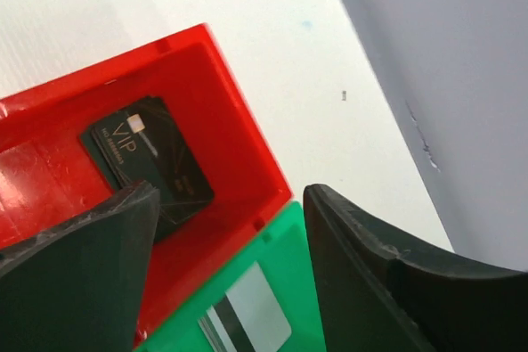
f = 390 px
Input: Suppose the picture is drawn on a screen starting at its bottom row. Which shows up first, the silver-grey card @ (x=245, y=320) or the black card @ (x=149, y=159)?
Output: the silver-grey card
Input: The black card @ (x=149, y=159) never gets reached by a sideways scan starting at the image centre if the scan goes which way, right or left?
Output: right
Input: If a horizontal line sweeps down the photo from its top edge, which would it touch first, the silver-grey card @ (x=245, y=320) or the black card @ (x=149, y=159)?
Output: the black card
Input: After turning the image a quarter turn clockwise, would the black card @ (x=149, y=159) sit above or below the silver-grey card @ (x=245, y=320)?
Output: above
